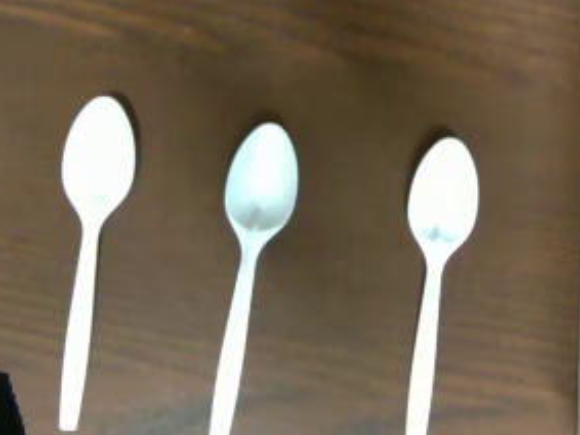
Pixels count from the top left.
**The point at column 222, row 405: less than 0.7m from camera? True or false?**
true

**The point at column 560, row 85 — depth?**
~0.380m

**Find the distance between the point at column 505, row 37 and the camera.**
~0.384m

